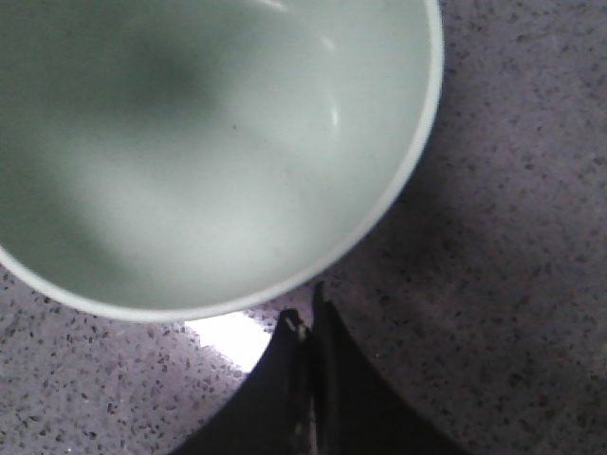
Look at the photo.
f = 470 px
* **pixel (196, 323) depth (centimeters):** 16.2
* **pixel (182, 370)–pixel (87, 80) distance (centimeters):** 10.5
* **pixel (182, 370) camera depth (centimeters):** 16.0
* **pixel (156, 394) ↔ pixel (463, 81) distance (centimeters):** 15.4
* **measured depth of pixel (87, 80) (centimeters):** 16.2
* **camera range to pixel (121, 116) (centimeters):** 17.0
* **3D dist pixel (78, 440) to pixel (121, 116) (centimeters):** 11.3
* **depth at pixel (463, 81) (centimeters):** 17.0
